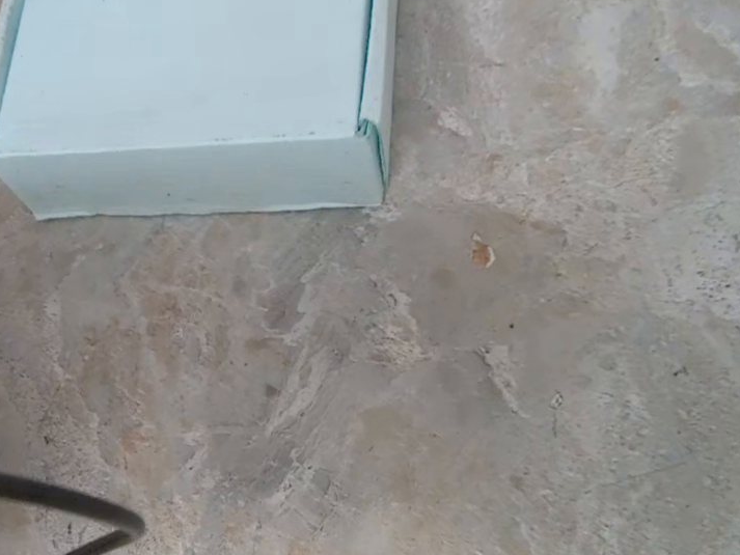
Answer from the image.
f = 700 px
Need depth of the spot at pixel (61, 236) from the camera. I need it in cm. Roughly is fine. The spot at pixel (61, 236) sits about 29 cm away.
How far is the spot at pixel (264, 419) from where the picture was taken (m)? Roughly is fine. Looks like 0.25 m.
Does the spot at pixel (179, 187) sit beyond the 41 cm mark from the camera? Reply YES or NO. NO
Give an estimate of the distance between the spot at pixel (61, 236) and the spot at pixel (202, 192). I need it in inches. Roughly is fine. They're about 3 in apart.
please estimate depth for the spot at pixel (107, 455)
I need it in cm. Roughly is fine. About 25 cm from the camera.
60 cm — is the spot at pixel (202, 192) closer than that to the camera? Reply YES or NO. YES
